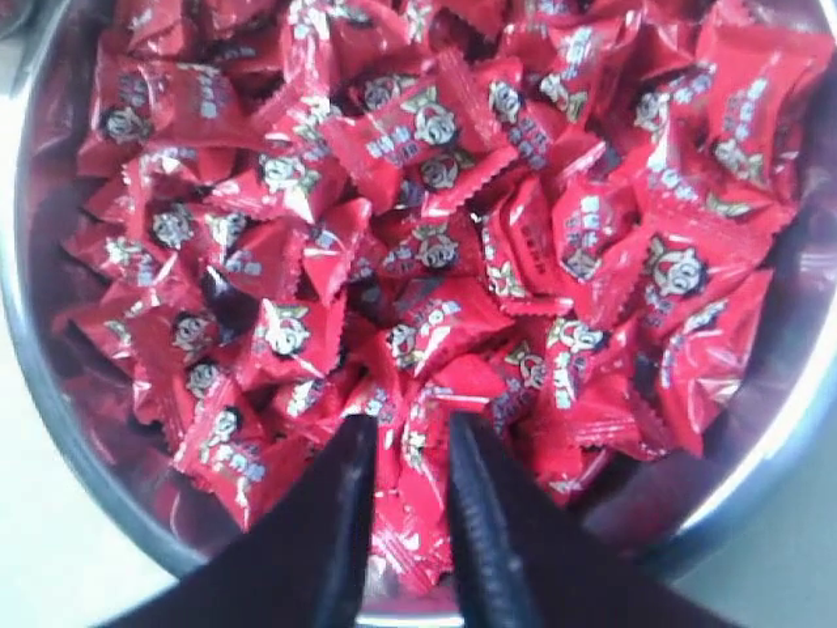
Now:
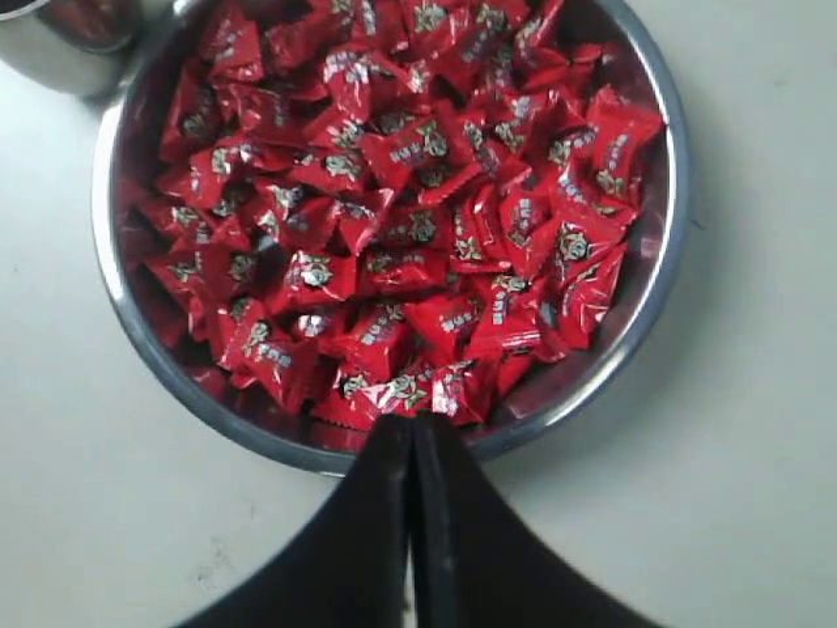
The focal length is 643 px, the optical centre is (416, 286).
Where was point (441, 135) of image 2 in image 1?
[444, 109]
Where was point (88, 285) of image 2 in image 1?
hidden
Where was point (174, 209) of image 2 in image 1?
[110, 242]
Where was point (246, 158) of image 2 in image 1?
[171, 169]
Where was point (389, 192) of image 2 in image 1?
[364, 208]
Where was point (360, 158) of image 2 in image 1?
[328, 156]
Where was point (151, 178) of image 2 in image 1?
[83, 198]
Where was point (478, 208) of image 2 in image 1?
[514, 218]
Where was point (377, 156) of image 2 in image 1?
[349, 151]
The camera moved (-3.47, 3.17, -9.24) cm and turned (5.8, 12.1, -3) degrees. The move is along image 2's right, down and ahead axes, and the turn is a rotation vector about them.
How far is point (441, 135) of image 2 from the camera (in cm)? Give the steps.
In image 1: (444, 109)
Lens distortion: small
Corrected for the turn = (444, 109) rotated by (-5.8, -12.1, 3) degrees = (316, 174)
Shift in x = 316 - 441 = -125 px
Pixels from centre = 316 - 416 = -100 px
Depth = (focal length * move right - pixels from centre * move ahead) / shift = (643 * (-3.47) - (-100) * (-9.24)) / (-125) = (-2231.21 - 924) / (-125) = -3155.21 / (-125) = 25.2 cm
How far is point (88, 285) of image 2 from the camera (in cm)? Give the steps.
In image 1: hidden, so can't triangulate
Depth by eye ~ 29.2 cm
